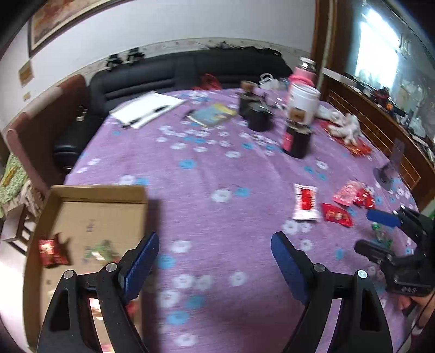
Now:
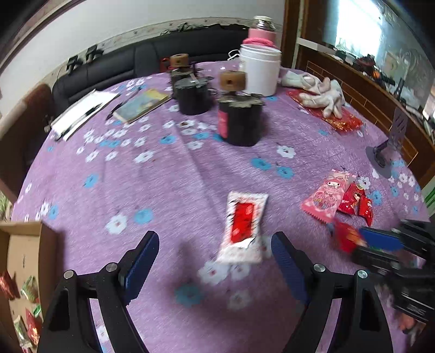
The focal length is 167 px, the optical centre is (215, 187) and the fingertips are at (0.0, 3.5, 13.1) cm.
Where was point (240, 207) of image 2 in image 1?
[304, 191]
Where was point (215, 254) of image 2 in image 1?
[291, 216]
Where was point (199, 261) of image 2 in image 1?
[282, 220]
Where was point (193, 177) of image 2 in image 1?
[272, 172]
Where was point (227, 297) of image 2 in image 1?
[299, 243]
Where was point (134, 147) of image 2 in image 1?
[222, 146]
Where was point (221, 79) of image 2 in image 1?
[291, 113]
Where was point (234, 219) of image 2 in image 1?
[301, 196]
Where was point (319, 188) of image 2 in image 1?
[342, 188]
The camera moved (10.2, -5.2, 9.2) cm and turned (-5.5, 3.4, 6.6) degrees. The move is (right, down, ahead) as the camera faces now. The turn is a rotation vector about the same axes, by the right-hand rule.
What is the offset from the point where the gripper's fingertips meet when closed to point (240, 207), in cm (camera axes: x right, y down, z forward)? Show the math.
Same point in image 1: (304, 191)
Lens distortion: too large to triangulate
Estimated depth ≈ 15.3 cm
Right of the camera = (x - centre x) * depth / focal length = (240 - 215) * 15.3 / 167 = 2.3 cm
Down from the camera = (y - centre y) * depth / focal length = (207 - 187) * 15.3 / 167 = 1.8 cm
From the fingertips = (right, down, depth) - fingertips = (2.3, 1.8, 15.3) - (0.0, 3.5, 13.1) = (2.3, -1.7, 2.2) cm
Between the fingers? no
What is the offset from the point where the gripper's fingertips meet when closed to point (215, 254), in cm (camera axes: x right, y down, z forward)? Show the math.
Same point in image 1: (291, 216)
Lens distortion: too large to triangulate
Estimated depth ≈ 14.2 cm
Right of the camera ≈ 0.0 cm
Down from the camera ≈ 6.0 cm
From the fingertips = (right, down, depth) - fingertips = (0.0, 6.0, 14.2) - (0.0, 3.5, 13.1) = (0.0, 2.5, 1.1) cm
Between the fingers? no
